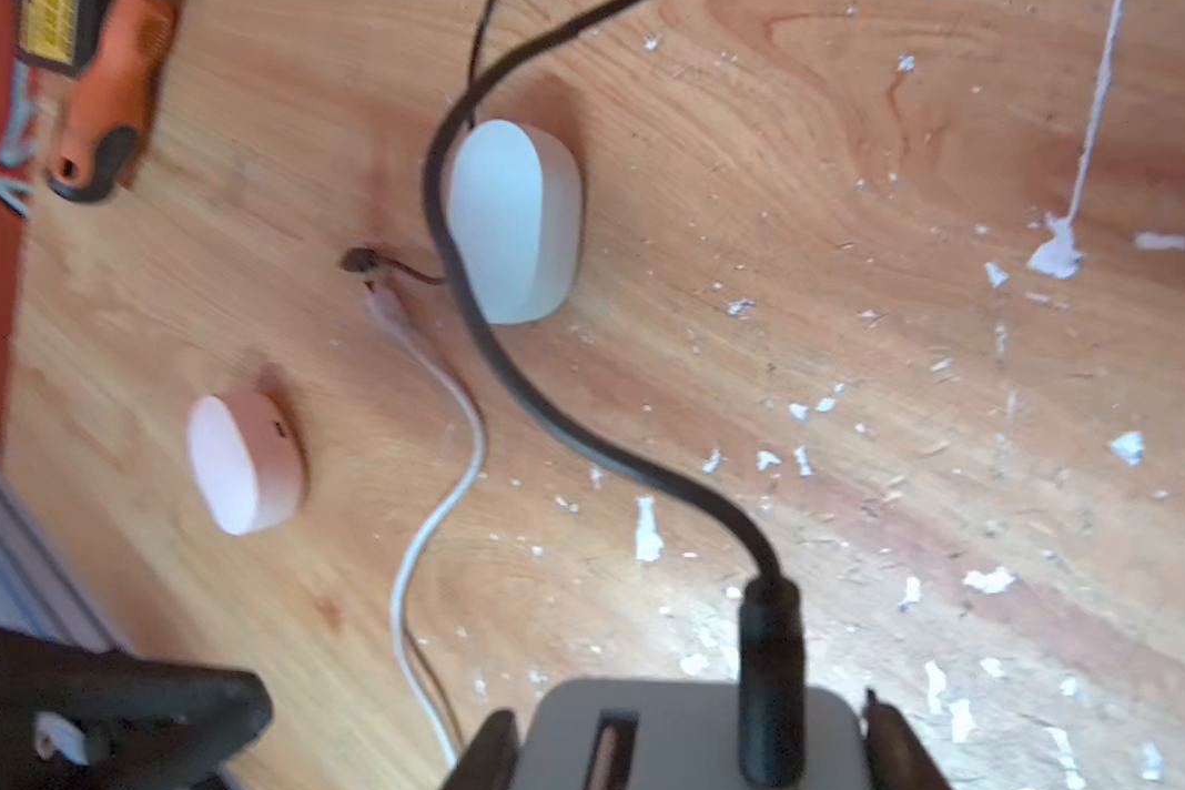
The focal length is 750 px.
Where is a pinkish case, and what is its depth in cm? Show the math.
Position in the image: (245, 461)
Edge pixels: (227, 390), (267, 530)
Apparent size = √((267 − 227)² + (530 − 390)²) = 146 px
Actual size ≈ 5.8 cm
Depth = focal length × actual size ÷ apparent size = 750 × 5.8 ÷ 146 = 29.8 cm
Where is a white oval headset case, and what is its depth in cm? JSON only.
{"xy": [512, 216], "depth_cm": 23.0}
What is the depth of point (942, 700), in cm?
19.2
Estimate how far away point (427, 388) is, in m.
0.29
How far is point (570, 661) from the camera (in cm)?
25.4
